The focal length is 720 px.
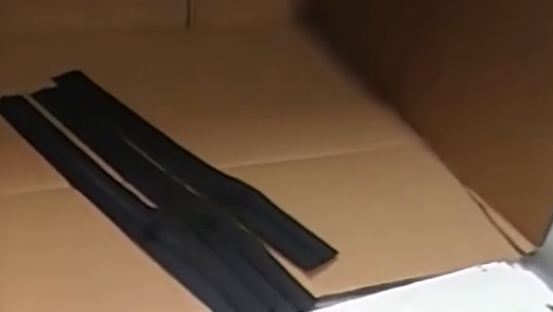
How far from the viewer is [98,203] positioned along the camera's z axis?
540 millimetres

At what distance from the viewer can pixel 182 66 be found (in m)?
0.757

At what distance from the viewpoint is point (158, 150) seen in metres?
0.597

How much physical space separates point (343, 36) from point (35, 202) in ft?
3.148

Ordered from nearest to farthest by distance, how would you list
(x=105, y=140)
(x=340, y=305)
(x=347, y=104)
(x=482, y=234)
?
(x=340, y=305), (x=482, y=234), (x=105, y=140), (x=347, y=104)

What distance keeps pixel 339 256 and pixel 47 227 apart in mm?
212

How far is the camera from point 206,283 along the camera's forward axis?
18.54 inches

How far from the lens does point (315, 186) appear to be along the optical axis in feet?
1.886

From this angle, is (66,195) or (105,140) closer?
(66,195)

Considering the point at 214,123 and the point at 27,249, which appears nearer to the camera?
the point at 27,249

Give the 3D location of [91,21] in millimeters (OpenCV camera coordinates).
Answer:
(-200, -145, 771)

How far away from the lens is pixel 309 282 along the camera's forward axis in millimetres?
486

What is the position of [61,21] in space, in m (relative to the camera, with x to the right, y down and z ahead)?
(-0.233, -0.145, 0.770)

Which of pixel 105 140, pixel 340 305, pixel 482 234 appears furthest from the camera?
pixel 105 140

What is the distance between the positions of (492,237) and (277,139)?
0.295 m

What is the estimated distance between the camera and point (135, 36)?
0.785m

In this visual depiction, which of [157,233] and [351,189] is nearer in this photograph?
[157,233]

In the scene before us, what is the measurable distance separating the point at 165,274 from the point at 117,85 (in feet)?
1.242

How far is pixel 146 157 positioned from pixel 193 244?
122mm

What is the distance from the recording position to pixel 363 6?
1290mm

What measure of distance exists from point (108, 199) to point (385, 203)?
21.0 cm

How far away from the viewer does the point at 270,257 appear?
1.619 ft

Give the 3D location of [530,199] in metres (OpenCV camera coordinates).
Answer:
(0.192, 0.033, 0.548)
